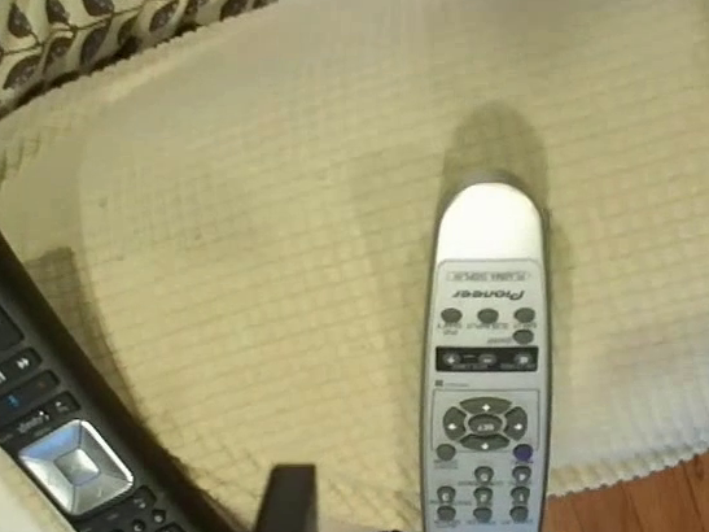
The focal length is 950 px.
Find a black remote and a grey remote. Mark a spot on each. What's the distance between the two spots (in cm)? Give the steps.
Black remote: at (51, 404), depth ≈ 33.8 cm
Grey remote: at (486, 376), depth ≈ 33.0 cm
Difference across the image ≈ 15.4 cm
Depth difference = 33.8 − 33.0 = 0.8 cm
Distance = √(difference across the image² + depth difference²) = √(15.4² + 0.8²) = 15.4 cm
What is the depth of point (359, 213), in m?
0.341
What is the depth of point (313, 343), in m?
0.349
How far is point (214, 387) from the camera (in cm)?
35.8
